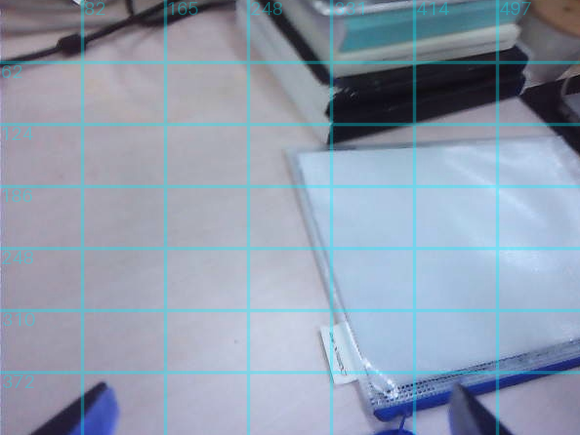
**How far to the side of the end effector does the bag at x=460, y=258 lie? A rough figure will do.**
127 mm to the right

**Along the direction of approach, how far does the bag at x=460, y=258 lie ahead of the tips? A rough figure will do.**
254 mm

